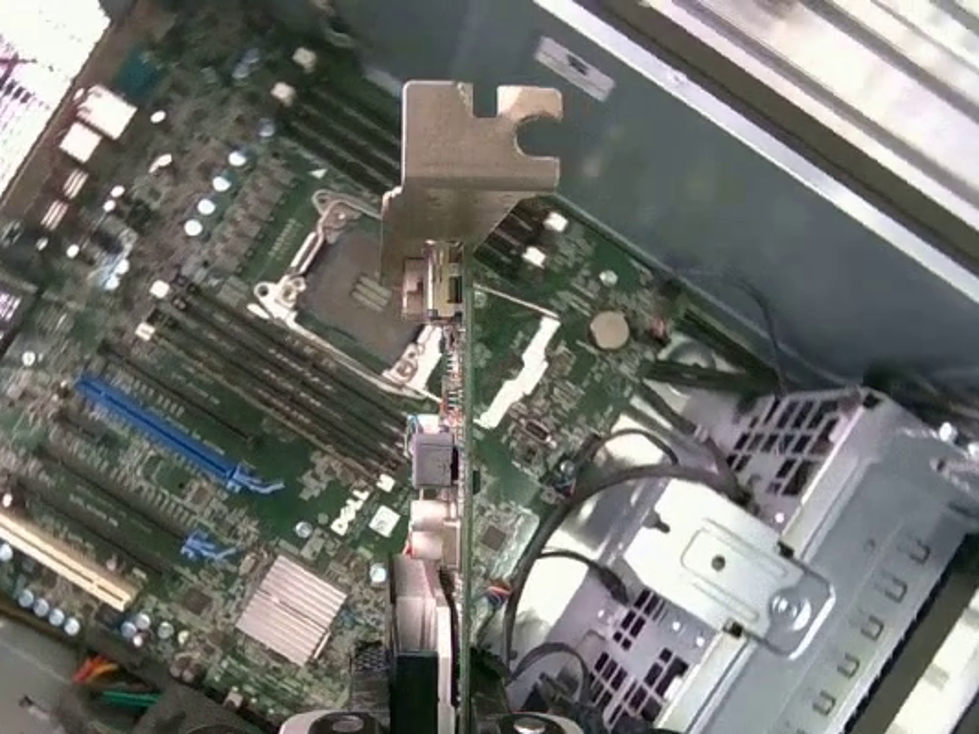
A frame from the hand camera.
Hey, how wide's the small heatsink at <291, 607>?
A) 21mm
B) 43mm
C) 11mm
B)
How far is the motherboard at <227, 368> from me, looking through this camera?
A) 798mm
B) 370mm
B)
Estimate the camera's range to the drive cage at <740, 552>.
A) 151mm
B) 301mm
B)
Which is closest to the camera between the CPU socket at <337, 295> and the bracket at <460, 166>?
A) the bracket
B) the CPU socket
A)
